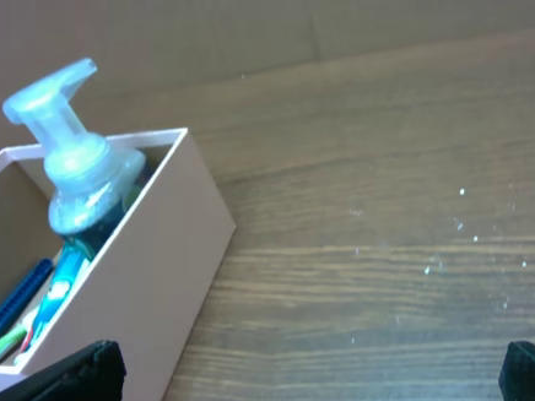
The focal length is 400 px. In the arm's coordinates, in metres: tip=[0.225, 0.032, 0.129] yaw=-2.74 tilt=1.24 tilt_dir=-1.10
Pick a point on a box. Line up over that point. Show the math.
Box: at (134, 302)
Where the gripper would land: below the picture
Error right in the picture ≈ -0.118 m
Error up in the picture ≈ 0.087 m
Picture right, in the arm's axes = (cos(yaw), sin(yaw)) = (cos(-2.74), sin(-2.74)) = (-0.920, -0.391)
Picture up, in the arm's axes = (-sin(yaw), cos(yaw)) = (0.391, -0.920)
Move = error right · picture right + error up · picture up = -0.118 · (-0.920, -0.391) + 0.087 · (0.391, -0.920) = (0.143, -0.034) m
New position = tip + move = (0.225, 0.032) + (0.143, -0.034) = (0.368, -0.002) m
Distance to move = √(0.143² + (-0.034)²) = 0.147 m
Lined up before moving (within 0.02 m)? 0.147 ≥ 0.02, so no
